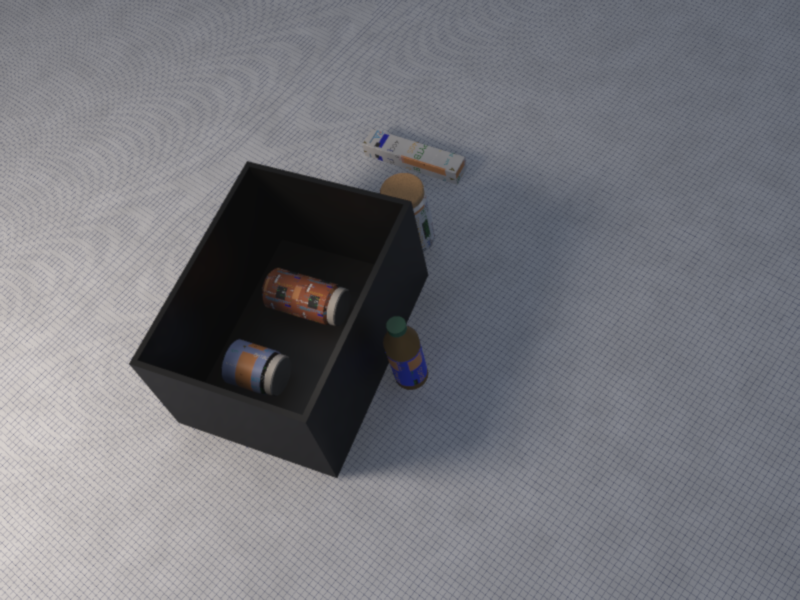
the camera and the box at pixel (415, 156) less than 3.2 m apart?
yes
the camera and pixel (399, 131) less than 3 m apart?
yes
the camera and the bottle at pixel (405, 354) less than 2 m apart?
yes
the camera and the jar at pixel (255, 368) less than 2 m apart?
yes
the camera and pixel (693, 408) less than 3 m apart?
yes
